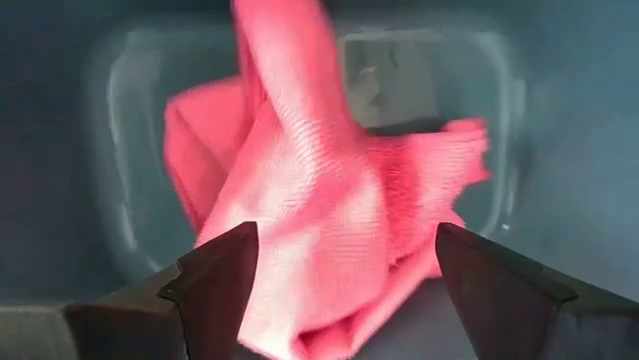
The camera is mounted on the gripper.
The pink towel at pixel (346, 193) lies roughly 0.035 metres from the fingertips.
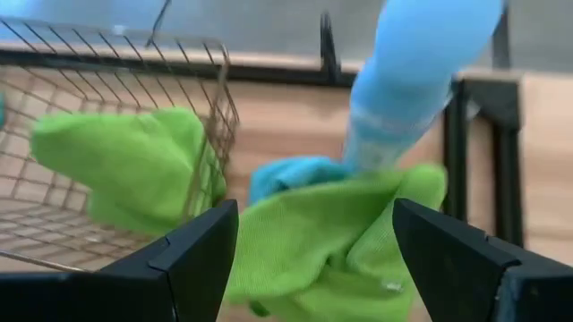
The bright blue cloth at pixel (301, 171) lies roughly 0.186 metres from the fingertips.
